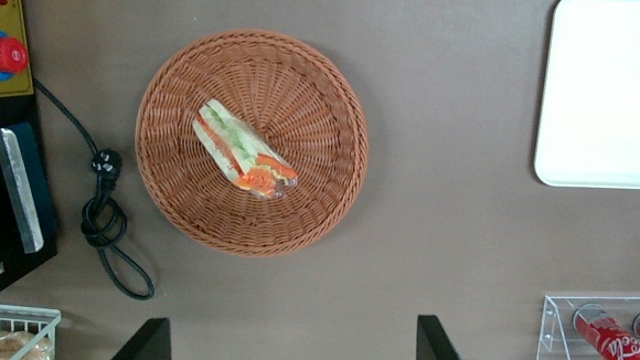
- The sandwich: how wide? Tell me briefly.
- 2.4 in wide.
- What's the actual width across the round brown basket? Tell me briefly.
- roughly 12.0 in
- Estimate, in the real 3D scene, the distance from the sandwich at (243, 150) to the round brown basket at (319, 92). Tell me briefly.
- Roughly 5.1 in in a straight line.
